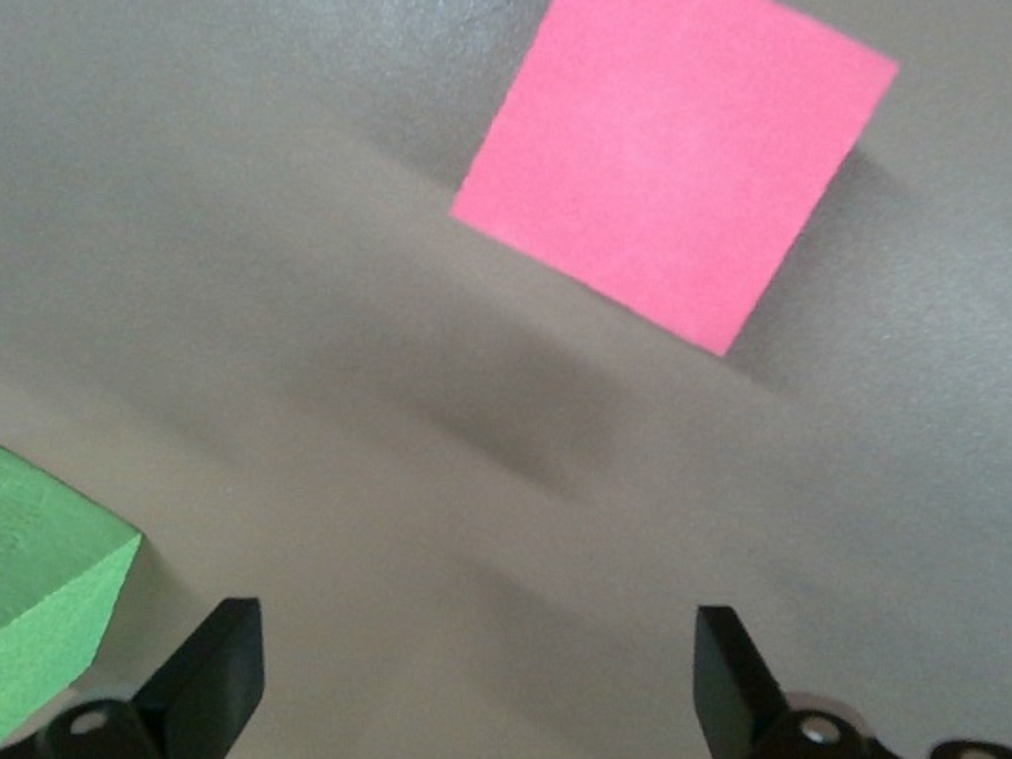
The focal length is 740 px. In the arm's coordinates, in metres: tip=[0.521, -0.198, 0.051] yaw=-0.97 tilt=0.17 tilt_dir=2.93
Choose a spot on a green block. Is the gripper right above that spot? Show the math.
Green block: pixel (19, 560)
Spot straight below the gripper: (516, 532)
Error right in the image ≈ -0.138 m
Error up in the image ≈ 0.000 m
Image right, in the arm's axes = (cos(yaw), sin(yaw)) = (cos(-0.97), sin(-0.97)) = (0.565, -0.825)
Image up, in the arm's axes = (-sin(yaw), cos(yaw)) = (0.825, 0.565)
Move = error right * image right + error up * image up = -0.138 * (0.565, -0.825) + 0.000 * (0.825, 0.565) = (-0.078, 0.114) m
New position = tip + move = (0.521, -0.198) + (-0.078, 0.114) = (0.443, -0.084) m
Distance to move = sqrt((-0.078)^2 + 0.114^2) = 0.138 m
Lined up (within 0.02 m)? 0.138 >= 0.02, so no
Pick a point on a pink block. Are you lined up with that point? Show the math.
Pink block: pixel (682, 114)
Spot straight below the gripper: (516, 532)
Error right in the image ≈ 0.042 m
Error up in the image ≈ 0.111 m
Image right, in the arm's axes = (cos(yaw), sin(yaw)) = (cos(-0.97), sin(-0.97)) = (0.565, -0.825)
Image up, in the arm's axes = (-sin(yaw), cos(yaw)) = (0.825, 0.565)
Move = error right * image right + error up * image up = 0.042 * (0.565, -0.825) + 0.111 * (0.825, 0.565) = (0.115, 0.028) m
New position = tip + move = (0.521, -0.198) + (0.115, 0.028) = (0.636, -0.170) m
Distance to move = sqrt(0.115^2 + 0.028^2) = 0.118 m
Lined up (within 0.02 m)? 0.118 >= 0.02, so no
